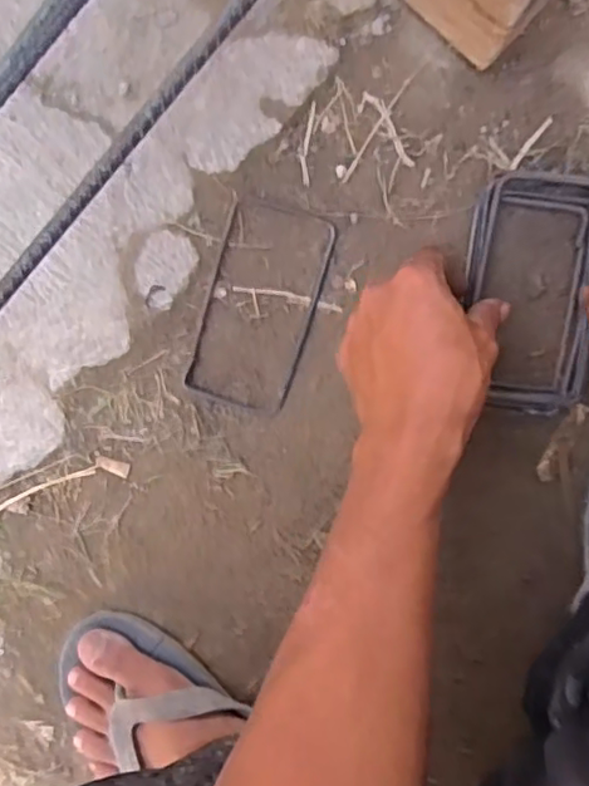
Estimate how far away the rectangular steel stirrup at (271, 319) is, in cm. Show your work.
Edges: (298, 208), (243, 410)
Physical span: about 14.6 cm
Apparent span = sqrt((298 - 243)^2 + (410 - 208)^2) = 209 px
Focal length: about 720 px
Depth = focal length * physical span / apparent span = 720 * 14.6 / 209 = 50.3 cm
